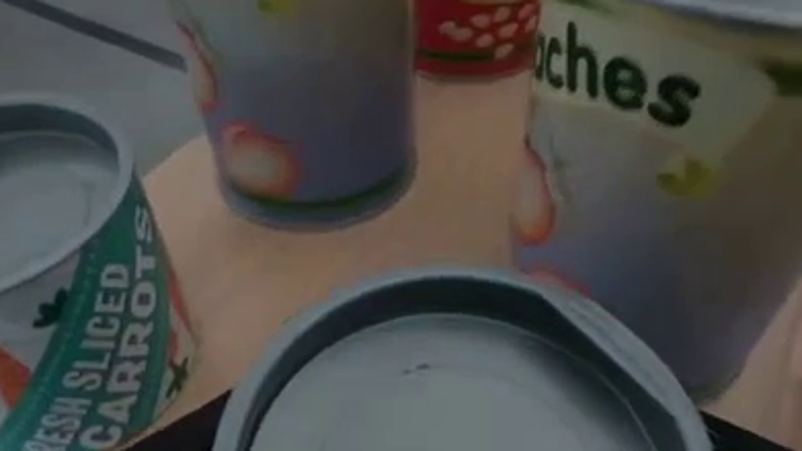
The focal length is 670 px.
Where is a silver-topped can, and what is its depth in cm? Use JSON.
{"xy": [292, 7], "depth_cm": 15.5}
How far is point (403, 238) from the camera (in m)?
0.203
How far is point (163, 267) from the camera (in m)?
0.150
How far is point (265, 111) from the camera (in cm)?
17.6
